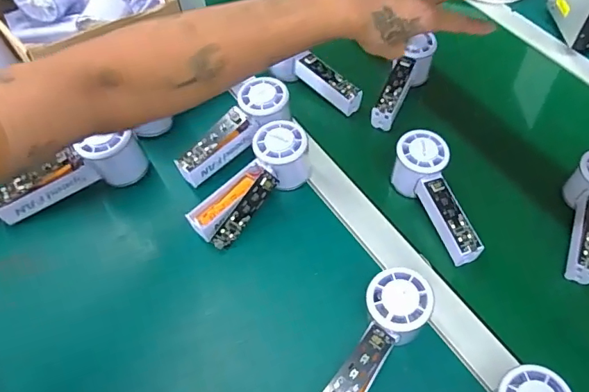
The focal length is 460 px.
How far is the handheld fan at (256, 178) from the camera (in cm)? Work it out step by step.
Edge pixels: (304, 129), (209, 243)
True span: about 15.7 cm
Span in pixels = sqrt((304 - 209)^2 + (243 - 129)^2) = 148 px
Depth = focal length * true span / span in pixels = 460 * 15.7 / 148 = 48.8 cm
